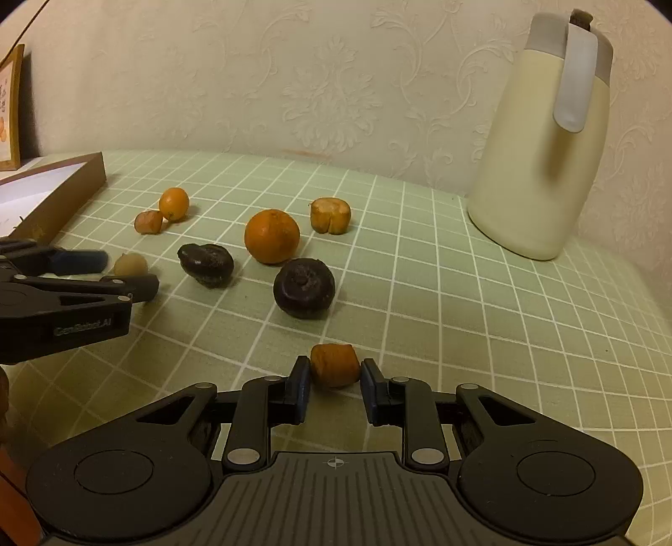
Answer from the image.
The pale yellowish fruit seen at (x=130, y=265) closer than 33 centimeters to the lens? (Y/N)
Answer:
Y
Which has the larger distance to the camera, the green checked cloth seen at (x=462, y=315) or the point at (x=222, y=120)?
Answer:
the point at (x=222, y=120)
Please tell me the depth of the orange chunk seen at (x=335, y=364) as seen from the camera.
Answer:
14.5 centimeters
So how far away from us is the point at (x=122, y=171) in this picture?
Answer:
36.6 centimeters
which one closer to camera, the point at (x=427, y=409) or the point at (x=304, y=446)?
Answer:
the point at (x=427, y=409)
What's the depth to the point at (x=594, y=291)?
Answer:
27.4 centimeters
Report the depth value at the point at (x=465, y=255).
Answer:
28.5 centimeters
